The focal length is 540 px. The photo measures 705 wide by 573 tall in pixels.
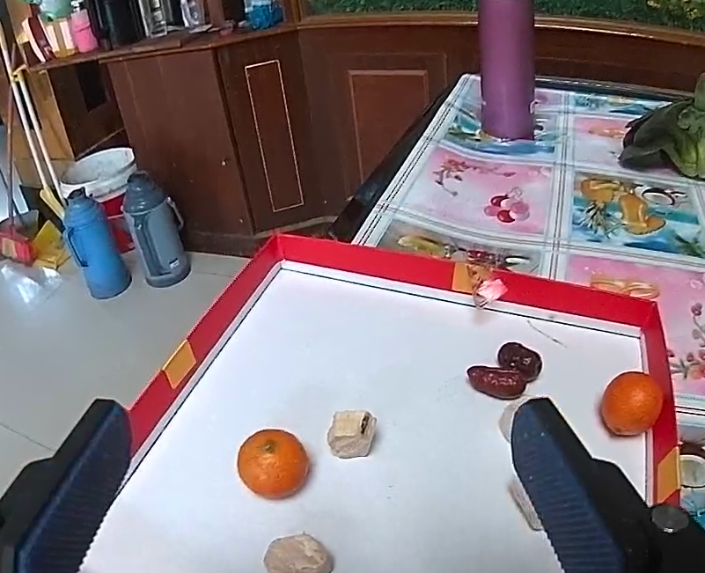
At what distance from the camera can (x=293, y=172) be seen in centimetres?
164.1

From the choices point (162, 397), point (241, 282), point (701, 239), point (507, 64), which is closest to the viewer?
point (162, 397)

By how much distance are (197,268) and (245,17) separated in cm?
82.5

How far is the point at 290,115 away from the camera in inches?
60.38

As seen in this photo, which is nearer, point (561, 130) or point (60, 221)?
point (561, 130)

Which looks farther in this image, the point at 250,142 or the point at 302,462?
the point at 250,142

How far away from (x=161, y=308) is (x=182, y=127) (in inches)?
21.99

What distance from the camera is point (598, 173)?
0.489m

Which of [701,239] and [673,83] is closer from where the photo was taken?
[701,239]

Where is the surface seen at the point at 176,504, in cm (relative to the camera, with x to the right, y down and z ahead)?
(-8.4, 10.7, 23.7)

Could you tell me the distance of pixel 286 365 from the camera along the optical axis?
310mm

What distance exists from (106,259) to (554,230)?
150.0 cm

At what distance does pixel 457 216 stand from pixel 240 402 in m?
0.249

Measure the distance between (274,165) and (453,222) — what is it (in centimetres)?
125.2

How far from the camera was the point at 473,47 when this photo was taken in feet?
4.150

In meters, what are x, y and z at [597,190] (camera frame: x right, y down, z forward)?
(0.230, -0.087, 0.465)

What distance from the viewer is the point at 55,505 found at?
0.071m

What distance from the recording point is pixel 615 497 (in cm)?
7.8

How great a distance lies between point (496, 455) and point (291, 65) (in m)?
1.412

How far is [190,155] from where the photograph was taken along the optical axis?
1.579 metres

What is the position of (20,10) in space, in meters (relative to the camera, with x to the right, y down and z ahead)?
(-1.162, -0.971, 1.463)

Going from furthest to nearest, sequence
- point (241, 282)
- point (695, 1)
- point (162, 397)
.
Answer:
point (695, 1), point (241, 282), point (162, 397)

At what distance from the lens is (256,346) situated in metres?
0.323
